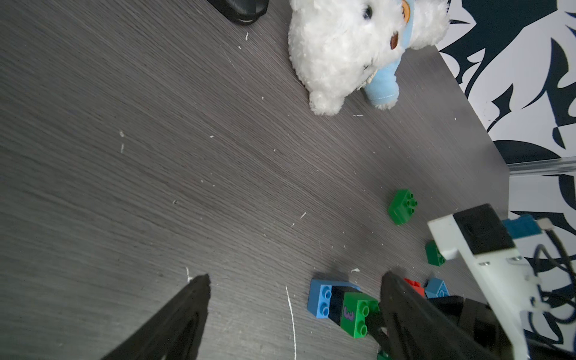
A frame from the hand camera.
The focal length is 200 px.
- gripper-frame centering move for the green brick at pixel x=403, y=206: 174 mm right and 100 mm down
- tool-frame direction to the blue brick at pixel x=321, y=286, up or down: down
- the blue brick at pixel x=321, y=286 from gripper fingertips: 146 mm
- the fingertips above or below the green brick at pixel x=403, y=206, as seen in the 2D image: below
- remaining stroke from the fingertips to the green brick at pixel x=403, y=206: 200 mm
